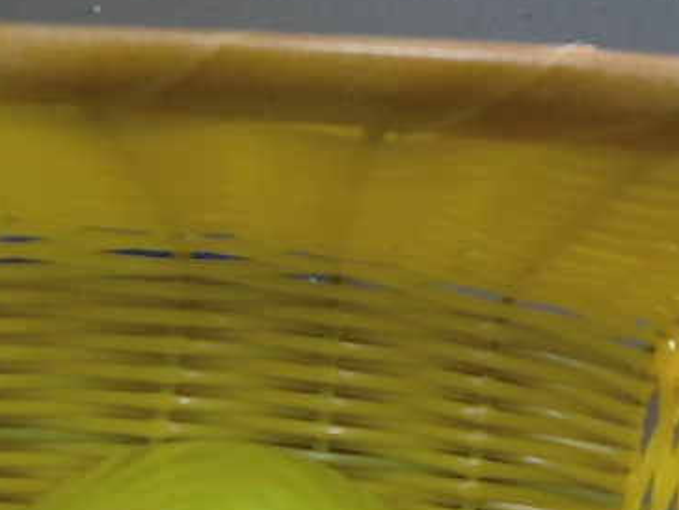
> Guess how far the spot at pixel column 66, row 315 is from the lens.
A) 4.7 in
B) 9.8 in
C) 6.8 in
C
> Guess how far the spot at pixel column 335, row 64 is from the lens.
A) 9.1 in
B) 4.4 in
B
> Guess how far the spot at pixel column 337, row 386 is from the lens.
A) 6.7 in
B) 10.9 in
A
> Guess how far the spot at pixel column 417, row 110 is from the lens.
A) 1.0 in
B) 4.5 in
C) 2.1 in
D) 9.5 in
B
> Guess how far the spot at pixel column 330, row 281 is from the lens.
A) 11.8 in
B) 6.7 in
B
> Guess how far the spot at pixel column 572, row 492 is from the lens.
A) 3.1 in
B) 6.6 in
B
